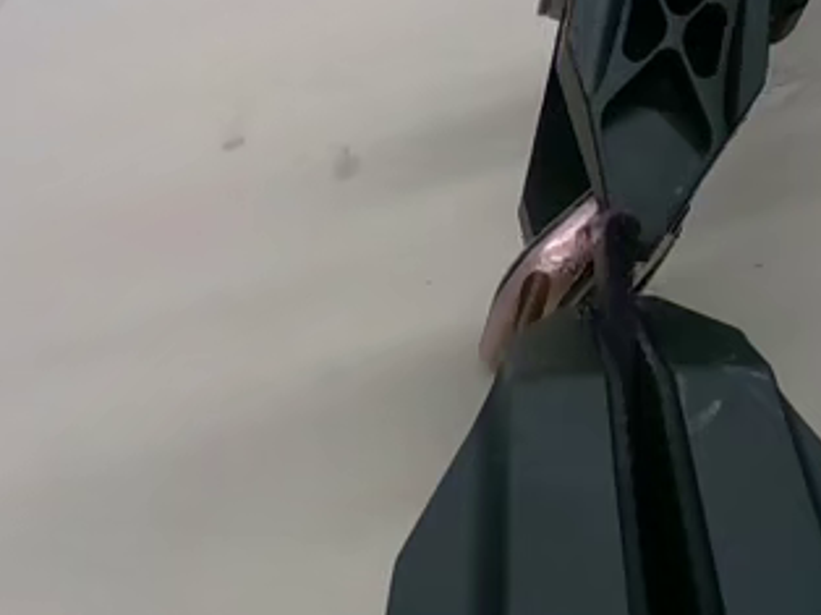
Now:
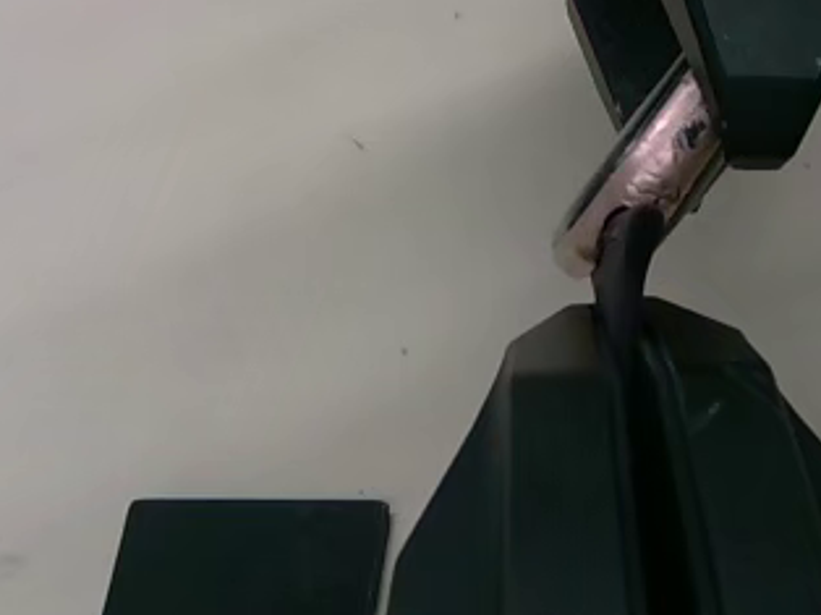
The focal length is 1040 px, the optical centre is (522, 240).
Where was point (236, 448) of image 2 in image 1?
[190, 609]
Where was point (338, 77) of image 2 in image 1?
[327, 317]
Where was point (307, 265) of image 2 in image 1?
[277, 463]
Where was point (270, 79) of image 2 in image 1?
[270, 313]
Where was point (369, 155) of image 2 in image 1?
[344, 381]
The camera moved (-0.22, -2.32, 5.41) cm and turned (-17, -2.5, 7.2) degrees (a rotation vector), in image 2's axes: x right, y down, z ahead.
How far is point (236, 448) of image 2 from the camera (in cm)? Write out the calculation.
Match in image 1: (190, 609)
Lens distortion: small
Without the rotation = (190, 609) rotated by (17, 2.5, -7.2) degrees = (285, 317)
Disparity in y = 317 − 448 = -131 px
Pixels from centre = 317 − 240 = 77 px
Depth = (focal length × move down − pixels from centre × move ahead) / disparity = (1040 × (-2.32) − 77 × 5.41) / (-131) = (-2412.8 − 416.57) / (-131) = -2829.37 / (-131) = 21.6 cm
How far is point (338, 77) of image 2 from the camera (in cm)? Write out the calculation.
Match in image 1: (327, 317)
Lens distortion: small
Without the rotation = (327, 317) rotated by (17, 2.5, -7.2) degrees = (362, 27)
Disparity in y = 27 − 77 = -50 px
Pixels from centre = 27 − 240 = -213 px
Depth = (focal length × move down − pixels from centre × move ahead) / disparity = (1040 × (-2.32) − (-213) × 5.41) / (-50) = (-2412.8 − (-1152.33)) / (-50) = -1260.47 / (-50) = 25.2 cm
